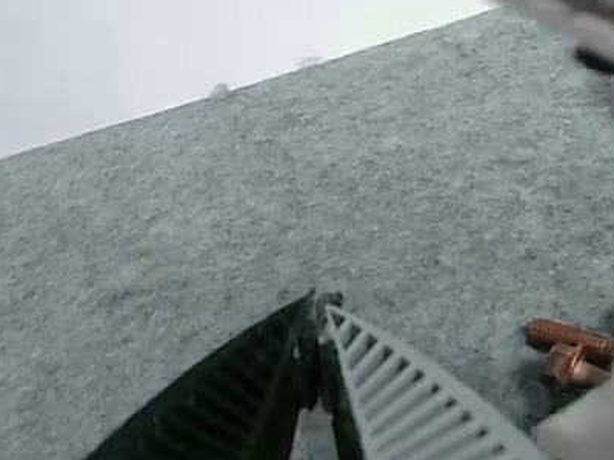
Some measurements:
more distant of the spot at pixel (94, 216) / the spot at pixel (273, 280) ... spot at pixel (94, 216)
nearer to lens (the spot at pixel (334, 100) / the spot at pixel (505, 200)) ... spot at pixel (505, 200)
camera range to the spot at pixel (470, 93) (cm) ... 36.6
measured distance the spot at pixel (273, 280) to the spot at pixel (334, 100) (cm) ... 14.3
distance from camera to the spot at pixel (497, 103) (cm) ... 35.2
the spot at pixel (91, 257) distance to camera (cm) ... 33.8
